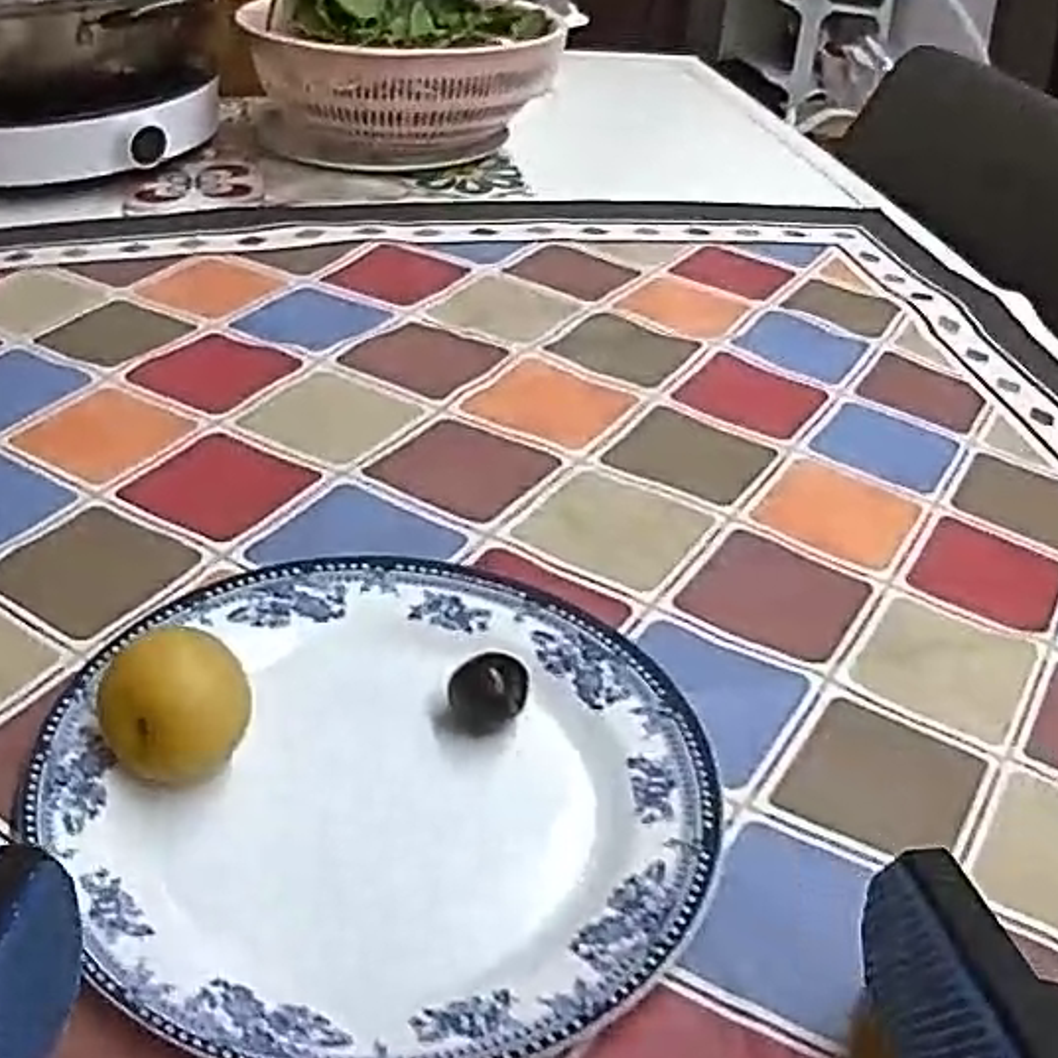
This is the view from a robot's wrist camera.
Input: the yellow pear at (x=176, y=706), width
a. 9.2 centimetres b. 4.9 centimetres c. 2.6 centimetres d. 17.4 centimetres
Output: b.
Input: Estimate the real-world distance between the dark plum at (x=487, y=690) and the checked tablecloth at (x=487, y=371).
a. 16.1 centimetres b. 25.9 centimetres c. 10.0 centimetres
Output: b.
